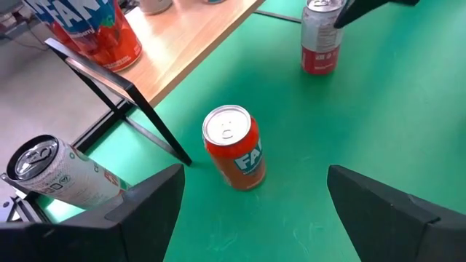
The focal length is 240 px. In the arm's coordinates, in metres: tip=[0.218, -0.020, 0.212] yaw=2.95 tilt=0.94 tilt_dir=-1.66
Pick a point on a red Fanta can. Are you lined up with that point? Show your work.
Red Fanta can: pixel (92, 21)
Going straight down, the gripper lands at: (269, 246)
Error right in the picture: about -0.165 m
Error up in the picture: about 0.189 m
Picture right, in the arm's axes = (cos(yaw), sin(yaw)) = (cos(2.95), sin(2.95)) = (-0.982, 0.190)
Picture up, in the arm's axes = (-sin(yaw), cos(yaw)) = (-0.190, -0.982)
Move = error right * picture right + error up * picture up = -0.165 * (-0.982, 0.190) + 0.189 * (-0.190, -0.982) = (0.126, -0.217) m
Target = tip + move = (0.218, -0.020) + (0.126, -0.217) = (0.344, -0.237) m
Length of the move = sqrt(0.126^2 + (-0.217)^2) = 0.251 m
Lined up (within 0.02 m)? 0.251 >= 0.02, so no
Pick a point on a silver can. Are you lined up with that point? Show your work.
Silver can: pixel (49, 167)
Going straight down, the gripper lands at: (269, 246)
Error right in the picture: about -0.210 m
Error up in the picture: about 0.055 m
Picture right, in the arm's axes = (cos(yaw), sin(yaw)) = (cos(2.95), sin(2.95)) = (-0.982, 0.190)
Picture up, in the arm's axes = (-sin(yaw), cos(yaw)) = (-0.190, -0.982)
Move = error right * picture right + error up * picture up = -0.210 * (-0.982, 0.190) + 0.055 * (-0.190, -0.982) = (0.196, -0.094) m
Target = tip + move = (0.218, -0.020) + (0.196, -0.094) = (0.414, -0.114) m
Length of the move = sqrt(0.196^2 + (-0.094)^2) = 0.217 m
Lined up (within 0.02 m)? 0.217 >= 0.02, so no
